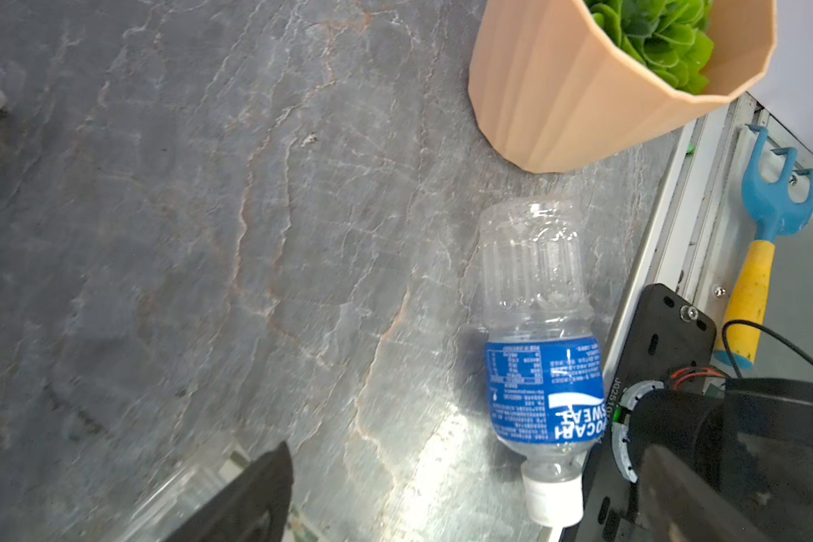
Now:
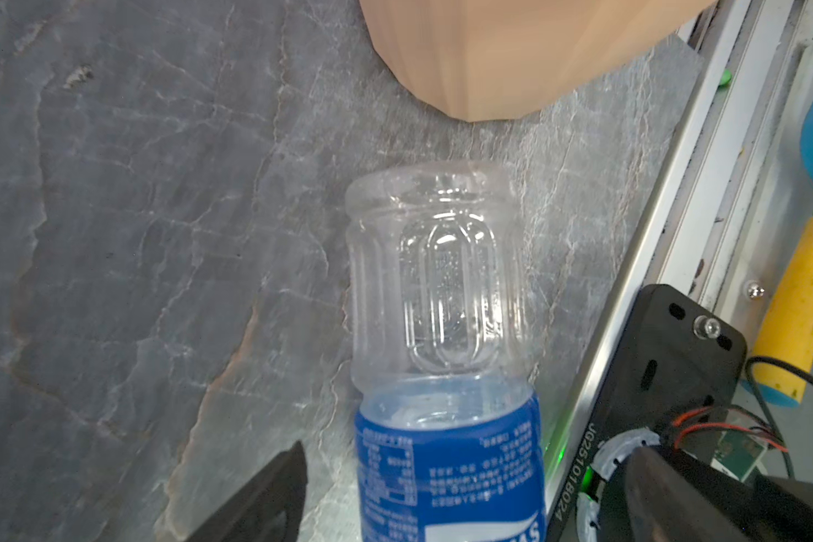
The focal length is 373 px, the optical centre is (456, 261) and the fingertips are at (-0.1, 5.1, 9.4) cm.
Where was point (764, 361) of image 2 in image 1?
[736, 323]
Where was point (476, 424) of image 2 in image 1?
[572, 339]
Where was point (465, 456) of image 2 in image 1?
[569, 355]
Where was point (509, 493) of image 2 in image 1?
[591, 380]
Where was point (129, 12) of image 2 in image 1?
[337, 102]
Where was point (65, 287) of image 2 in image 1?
[299, 268]
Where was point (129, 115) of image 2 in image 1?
[337, 164]
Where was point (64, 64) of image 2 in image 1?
[302, 132]
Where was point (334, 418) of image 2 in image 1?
[456, 362]
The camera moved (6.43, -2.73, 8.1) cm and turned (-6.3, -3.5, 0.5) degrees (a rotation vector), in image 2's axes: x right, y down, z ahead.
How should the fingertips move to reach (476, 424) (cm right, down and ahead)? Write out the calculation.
Match in image 1: (572, 339)
Lens distortion: small
With the camera's turn undone = (572, 339) rotated by (6.3, 3.5, -0.5) degrees = (596, 297)
Parallax in y = 297 - 424 = -127 px
Pixels from centre = 297 - 261 = 36 px
Depth = (focal length · move down - pixels from centre · move ahead) / parallax = (373 · (-2.73) - 36 · 8.1) / (-127) = (-1018.29 - 291.6) / (-127) = -1309.89 / (-127) = 10.3 cm
Right of the camera ≈ 0.5 cm
Down from the camera ≈ 4.2 cm
From the fingertips = (right, down, depth) - fingertips = (0.5, 4.2, 10.3) - (-0.1, 5.1, 9.4) = (0.6, -0.9, 0.9) cm
Between the fingers? maybe
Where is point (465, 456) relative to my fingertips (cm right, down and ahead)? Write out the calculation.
Match in image 1: (569, 355)
Lens distortion: small
With the camera's turn undone = (569, 355) rotated by (6.3, 3.5, -0.5) degrees = (592, 313)
Parallax in y = 313 - 456 = -143 px
Pixels from centre = 313 - 261 = 52 px
Depth = (focal length · move down - pixels from centre · move ahead) / parallax = (373 · (-2.73) - 52 · 8.1) / (-143) = (-1018.29 - 421.2) / (-143) = -1439.49 / (-143) = 10.1 cm
Right of the camera ≈ 0.2 cm
Down from the camera ≈ 4.9 cm
From the fingertips = (right, down, depth) - fingertips = (0.2, 4.9, 10.1) - (-0.1, 5.1, 9.4) = (0.3, -0.2, 0.7) cm
Between the fingers? maybe
